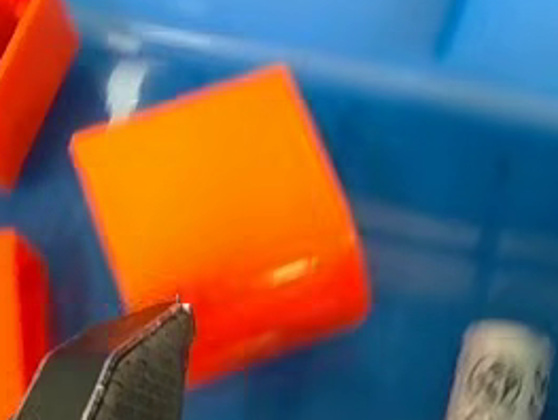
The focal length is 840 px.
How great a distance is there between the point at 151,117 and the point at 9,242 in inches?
1.23

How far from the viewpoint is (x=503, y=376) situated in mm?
136

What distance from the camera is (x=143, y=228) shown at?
0.421ft

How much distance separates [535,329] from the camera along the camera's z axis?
0.515 feet

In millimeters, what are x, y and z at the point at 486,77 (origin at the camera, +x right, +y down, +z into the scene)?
(42, -26, 169)

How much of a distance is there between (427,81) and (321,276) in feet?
0.198

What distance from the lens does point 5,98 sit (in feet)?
0.496

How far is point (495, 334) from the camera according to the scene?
139mm

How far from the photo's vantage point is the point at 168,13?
175 mm

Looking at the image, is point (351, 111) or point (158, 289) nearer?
point (158, 289)

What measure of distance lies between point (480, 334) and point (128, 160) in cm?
6.5

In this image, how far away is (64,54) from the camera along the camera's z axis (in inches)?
6.69

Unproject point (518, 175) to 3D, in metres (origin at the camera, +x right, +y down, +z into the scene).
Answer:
(0.048, -0.007, 0.169)

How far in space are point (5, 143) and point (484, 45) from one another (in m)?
0.092

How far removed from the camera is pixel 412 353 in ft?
0.504

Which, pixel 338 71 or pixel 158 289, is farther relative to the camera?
pixel 338 71

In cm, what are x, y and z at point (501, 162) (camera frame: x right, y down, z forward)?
(4.5, -1.0, 16.9)

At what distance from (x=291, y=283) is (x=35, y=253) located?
54mm

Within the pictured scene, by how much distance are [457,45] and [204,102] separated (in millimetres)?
55

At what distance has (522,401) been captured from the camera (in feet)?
0.443
